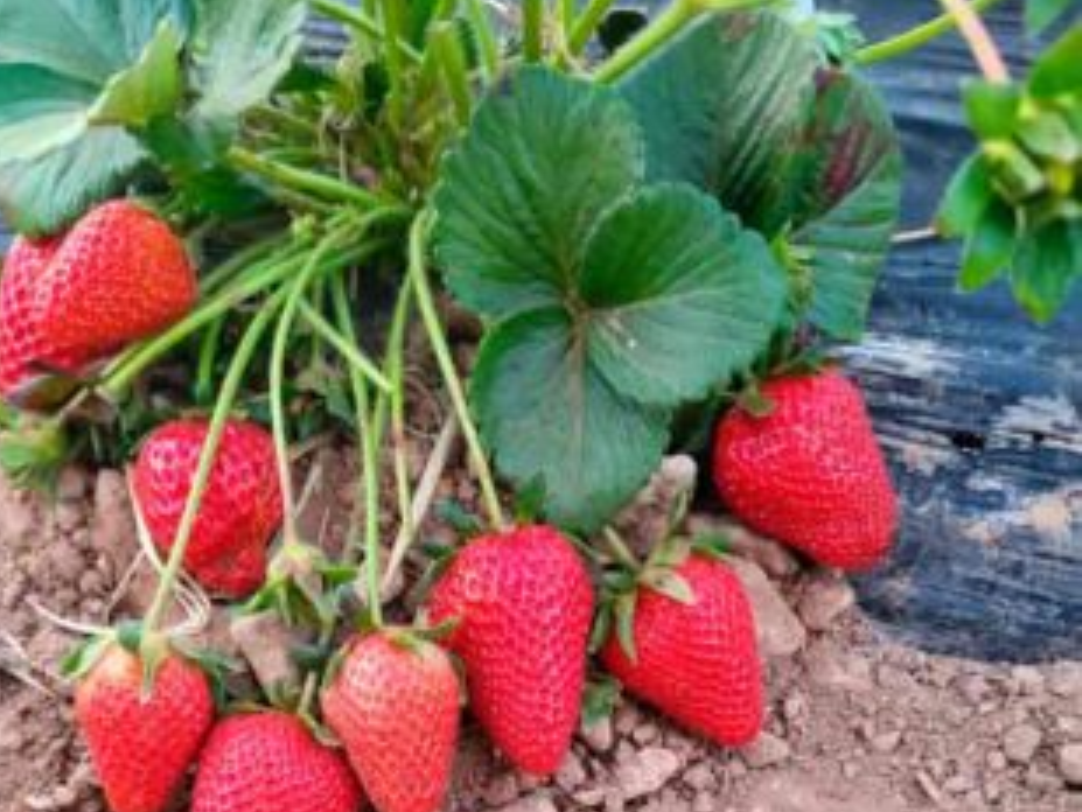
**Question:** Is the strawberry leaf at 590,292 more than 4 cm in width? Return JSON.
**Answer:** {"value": true}

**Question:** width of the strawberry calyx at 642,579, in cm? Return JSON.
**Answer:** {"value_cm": 2.9}

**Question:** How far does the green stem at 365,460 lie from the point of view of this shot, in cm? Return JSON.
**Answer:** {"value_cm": 58.8}

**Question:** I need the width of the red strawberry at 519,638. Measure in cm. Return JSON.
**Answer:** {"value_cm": 2.7}

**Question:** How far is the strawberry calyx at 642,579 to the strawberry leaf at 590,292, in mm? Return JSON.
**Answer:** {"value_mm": 57}

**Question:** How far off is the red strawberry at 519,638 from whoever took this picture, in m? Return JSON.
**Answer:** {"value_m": 0.586}

